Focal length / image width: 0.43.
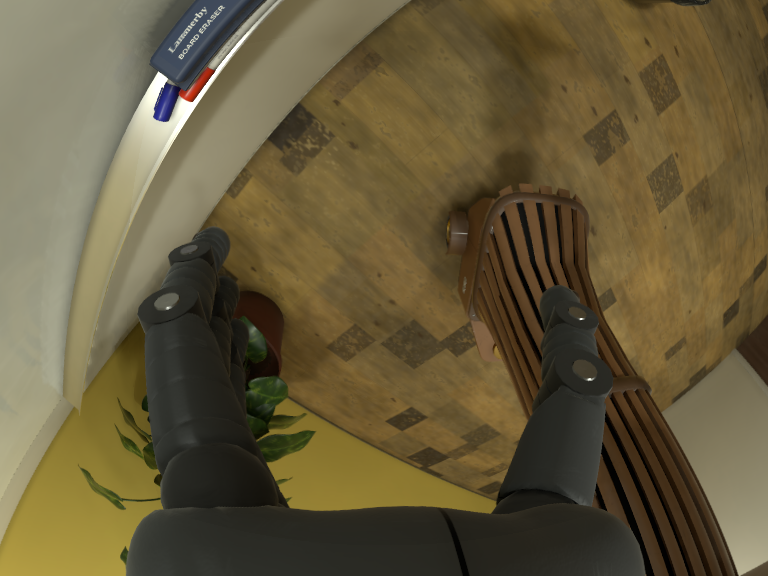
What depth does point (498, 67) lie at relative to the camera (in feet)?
2.704

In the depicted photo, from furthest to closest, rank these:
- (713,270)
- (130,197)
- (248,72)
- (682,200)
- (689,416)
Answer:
(689,416)
(713,270)
(682,200)
(248,72)
(130,197)

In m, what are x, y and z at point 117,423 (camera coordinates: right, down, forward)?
(-0.943, 0.480, 0.819)

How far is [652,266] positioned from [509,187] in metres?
1.026

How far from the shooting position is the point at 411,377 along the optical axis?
150.0 centimetres

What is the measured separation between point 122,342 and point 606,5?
87.70 inches

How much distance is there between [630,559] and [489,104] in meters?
1.107

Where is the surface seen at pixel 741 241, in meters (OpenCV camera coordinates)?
(2.095, -0.273, 1.076)

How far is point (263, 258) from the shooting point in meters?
1.178

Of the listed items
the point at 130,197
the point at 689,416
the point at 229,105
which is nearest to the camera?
the point at 130,197

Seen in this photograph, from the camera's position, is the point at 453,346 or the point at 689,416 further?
the point at 689,416

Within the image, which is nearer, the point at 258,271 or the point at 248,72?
the point at 248,72

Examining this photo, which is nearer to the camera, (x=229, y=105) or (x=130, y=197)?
(x=130, y=197)

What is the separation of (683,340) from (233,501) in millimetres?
2399

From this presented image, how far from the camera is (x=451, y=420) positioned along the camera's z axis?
1690mm

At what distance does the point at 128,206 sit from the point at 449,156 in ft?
3.020

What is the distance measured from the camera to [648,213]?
105.1 cm

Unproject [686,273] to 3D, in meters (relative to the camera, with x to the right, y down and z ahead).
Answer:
(1.582, -0.076, 1.196)

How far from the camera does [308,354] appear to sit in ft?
4.681

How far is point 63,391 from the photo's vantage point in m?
0.517

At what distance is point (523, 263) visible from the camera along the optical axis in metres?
0.756

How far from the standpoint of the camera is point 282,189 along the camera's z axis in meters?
1.043

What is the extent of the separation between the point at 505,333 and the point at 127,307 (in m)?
1.107
